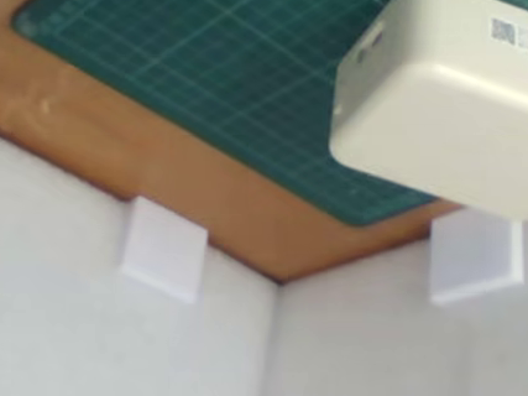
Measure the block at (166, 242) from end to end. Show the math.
Actual size ≈ 6.3 cm
Edge pixels: (148, 284), (179, 215)
Size in the image = √((179 - 148)² + (284 - 215)²) = 76 px
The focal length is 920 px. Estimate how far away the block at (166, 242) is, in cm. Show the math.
Depth = focal length · actual size / size in the image = 920 · 6.3 / 76 = 76.3 cm
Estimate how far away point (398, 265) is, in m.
0.725
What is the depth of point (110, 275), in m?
0.714
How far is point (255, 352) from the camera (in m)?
0.783
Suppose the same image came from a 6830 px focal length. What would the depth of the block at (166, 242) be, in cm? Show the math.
Depth = focal length · actual size / size in the image = 6830 · 6.3 / 76 = 566.2 cm
